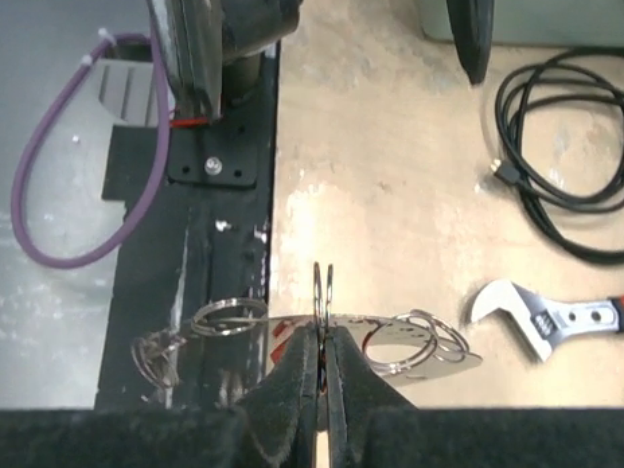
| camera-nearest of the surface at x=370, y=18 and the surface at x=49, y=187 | The surface at x=49, y=187. |
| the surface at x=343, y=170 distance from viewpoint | 48.8 centimetres. |
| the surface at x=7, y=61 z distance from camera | 47.9 centimetres. |
